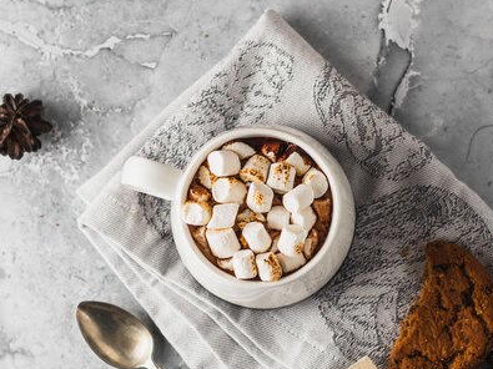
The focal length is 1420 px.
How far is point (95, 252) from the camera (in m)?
0.820
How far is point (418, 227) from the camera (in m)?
0.779
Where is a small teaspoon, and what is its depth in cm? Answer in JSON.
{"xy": [139, 354], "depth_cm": 80.2}
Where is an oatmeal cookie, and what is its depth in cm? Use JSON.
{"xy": [446, 321], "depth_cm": 75.1}
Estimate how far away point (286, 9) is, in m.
0.822
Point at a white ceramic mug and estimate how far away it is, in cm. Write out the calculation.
Pixel: (216, 276)
Edge pixels: (121, 173), (343, 256)
Size in the image = sqrt((343 - 121)**2 + (256 - 173)**2) = 237 px
Physical size ~ 12.2 cm
Distance from the camera = focal length * physical size / size in the image = 1420 * 12.2 / 237 = 73.1 cm
